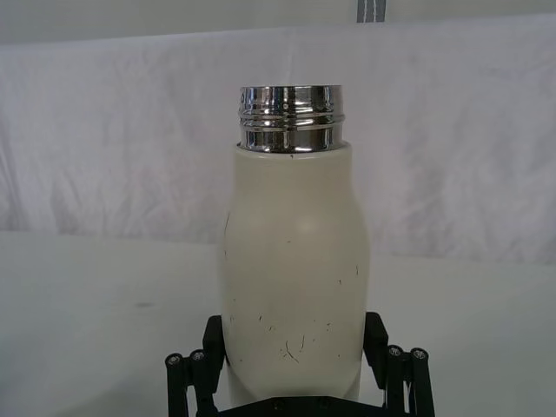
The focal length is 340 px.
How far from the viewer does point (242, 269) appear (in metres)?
0.136

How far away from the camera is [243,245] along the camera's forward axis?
0.133 m

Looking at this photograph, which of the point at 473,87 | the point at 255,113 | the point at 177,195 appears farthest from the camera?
the point at 177,195

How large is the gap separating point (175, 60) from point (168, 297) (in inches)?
13.78

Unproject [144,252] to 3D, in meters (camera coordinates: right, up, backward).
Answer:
(-0.207, -0.058, -0.520)

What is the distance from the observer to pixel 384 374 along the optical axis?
149mm

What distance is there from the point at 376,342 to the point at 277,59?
0.436 meters

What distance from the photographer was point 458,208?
51.1 cm

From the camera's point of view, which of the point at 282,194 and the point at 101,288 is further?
the point at 101,288

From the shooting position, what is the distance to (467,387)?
270mm

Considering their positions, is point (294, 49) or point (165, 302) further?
point (294, 49)

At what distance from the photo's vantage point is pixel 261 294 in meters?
0.134

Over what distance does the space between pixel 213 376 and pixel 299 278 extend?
62mm

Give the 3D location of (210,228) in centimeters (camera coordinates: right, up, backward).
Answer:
(-12.2, -2.4, -60.1)

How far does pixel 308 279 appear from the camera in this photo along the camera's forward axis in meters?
0.129

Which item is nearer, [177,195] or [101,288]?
[101,288]

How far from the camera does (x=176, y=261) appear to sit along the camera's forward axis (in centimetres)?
48.6

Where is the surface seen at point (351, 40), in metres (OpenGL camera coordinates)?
(0.097, 0.238, -0.465)

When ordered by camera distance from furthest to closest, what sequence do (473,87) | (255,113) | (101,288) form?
(473,87)
(101,288)
(255,113)

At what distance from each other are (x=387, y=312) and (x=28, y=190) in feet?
2.216

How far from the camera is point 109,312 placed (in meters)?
0.377

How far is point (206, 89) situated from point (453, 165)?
15.05 inches

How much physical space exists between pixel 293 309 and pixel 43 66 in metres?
0.646
